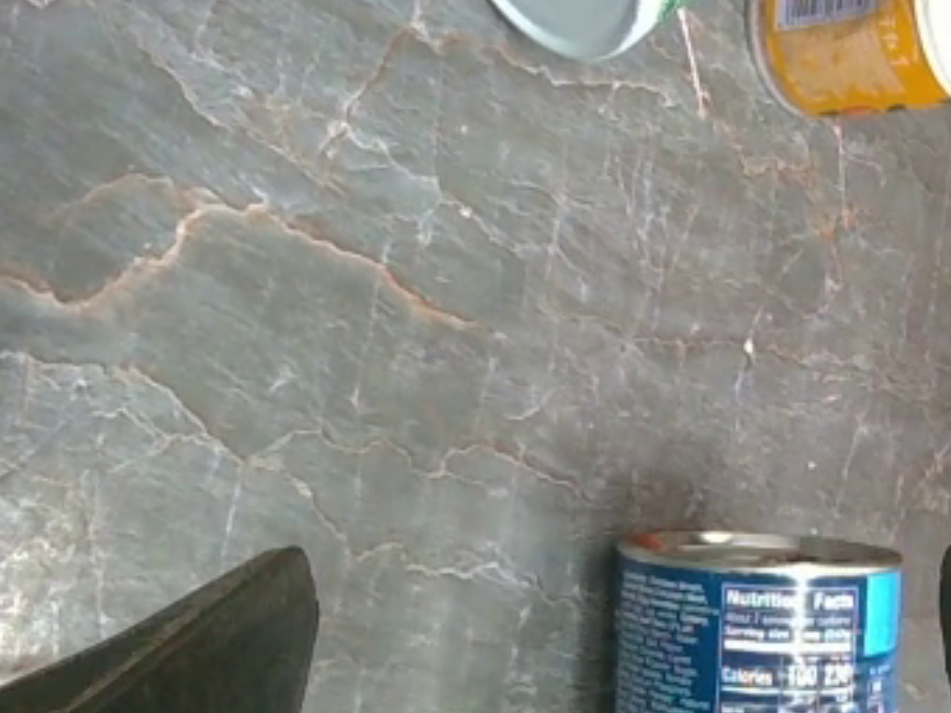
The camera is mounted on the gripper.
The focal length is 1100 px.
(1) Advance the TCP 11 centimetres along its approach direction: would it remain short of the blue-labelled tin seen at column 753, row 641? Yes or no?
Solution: no
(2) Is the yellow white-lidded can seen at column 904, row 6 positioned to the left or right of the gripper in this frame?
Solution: right
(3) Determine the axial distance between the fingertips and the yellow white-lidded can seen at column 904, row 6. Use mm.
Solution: 224 millimetres
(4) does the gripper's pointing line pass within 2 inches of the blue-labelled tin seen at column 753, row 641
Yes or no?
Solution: no
